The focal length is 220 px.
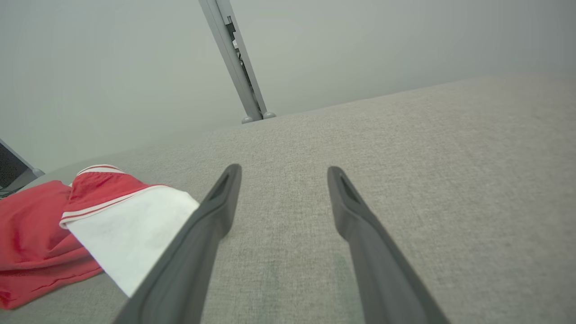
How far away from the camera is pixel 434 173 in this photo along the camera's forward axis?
0.598ft

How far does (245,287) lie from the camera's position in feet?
0.492

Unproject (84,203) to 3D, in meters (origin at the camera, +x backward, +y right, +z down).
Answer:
(-0.204, -0.192, 0.043)

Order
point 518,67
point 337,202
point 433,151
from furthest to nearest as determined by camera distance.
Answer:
point 518,67
point 433,151
point 337,202

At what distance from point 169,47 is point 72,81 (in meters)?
0.354

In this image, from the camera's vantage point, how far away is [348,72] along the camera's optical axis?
563mm

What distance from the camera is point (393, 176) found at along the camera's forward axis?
0.628ft

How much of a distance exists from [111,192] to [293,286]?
206mm

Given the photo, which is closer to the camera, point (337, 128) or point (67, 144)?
point (337, 128)

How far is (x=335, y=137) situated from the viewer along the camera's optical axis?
262 mm

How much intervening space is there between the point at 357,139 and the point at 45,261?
31.0 cm

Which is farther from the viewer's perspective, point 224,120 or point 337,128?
point 224,120

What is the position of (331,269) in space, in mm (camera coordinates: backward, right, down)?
(-145, 31, 73)

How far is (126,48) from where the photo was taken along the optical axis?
1.862 feet

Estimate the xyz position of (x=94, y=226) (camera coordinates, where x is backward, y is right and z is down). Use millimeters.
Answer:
(-185, -166, 59)

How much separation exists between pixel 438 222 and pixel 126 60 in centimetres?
76.2

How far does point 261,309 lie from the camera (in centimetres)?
13.7

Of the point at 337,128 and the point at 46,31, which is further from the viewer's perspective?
the point at 46,31

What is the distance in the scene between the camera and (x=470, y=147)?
0.196 metres

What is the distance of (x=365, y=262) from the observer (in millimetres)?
66

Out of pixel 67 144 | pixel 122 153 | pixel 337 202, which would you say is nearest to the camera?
pixel 337 202

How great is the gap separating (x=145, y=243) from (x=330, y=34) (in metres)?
0.539

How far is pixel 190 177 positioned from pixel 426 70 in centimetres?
58.9
